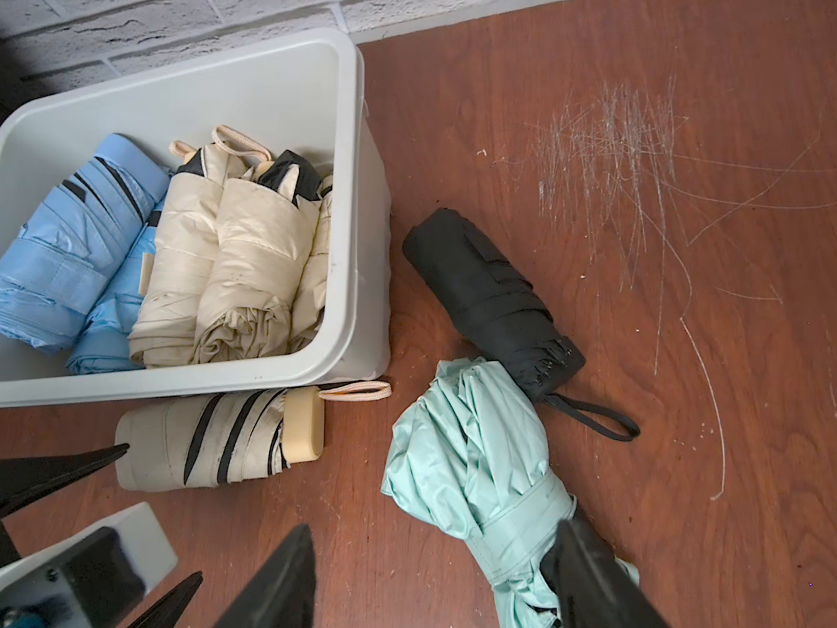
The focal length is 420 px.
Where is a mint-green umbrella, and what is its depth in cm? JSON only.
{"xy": [471, 460], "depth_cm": 25.3}
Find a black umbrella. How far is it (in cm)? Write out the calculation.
Pixel: (484, 291)
Edge pixels: (425, 218), (587, 426)
Span in pixels = √((587 − 425)² + (426 − 218)²) = 264 px
Actual span ≈ 18.4 cm
Distance = focal length × actual span ÷ span in pixels = 420 × 18.4 ÷ 264 = 29.3 cm
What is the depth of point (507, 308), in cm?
29.5
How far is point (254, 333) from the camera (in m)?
0.276
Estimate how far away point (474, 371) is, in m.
0.274
